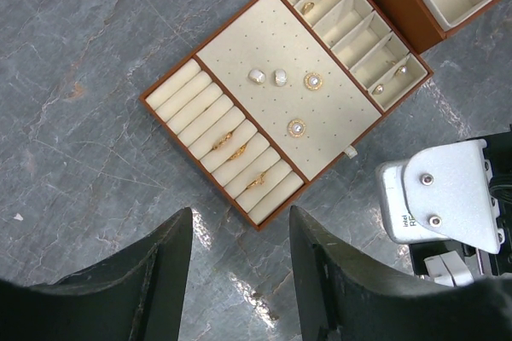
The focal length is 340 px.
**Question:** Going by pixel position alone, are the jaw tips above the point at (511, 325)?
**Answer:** Yes.

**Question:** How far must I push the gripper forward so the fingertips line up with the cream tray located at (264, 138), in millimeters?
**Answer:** Roughly 128 mm ahead of the tips.

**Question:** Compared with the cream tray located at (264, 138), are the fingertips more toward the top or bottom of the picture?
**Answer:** The fingertips are nearer the bottom of the picture than the cream tray located at (264, 138).

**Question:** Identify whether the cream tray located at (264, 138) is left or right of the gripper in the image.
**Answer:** Right.

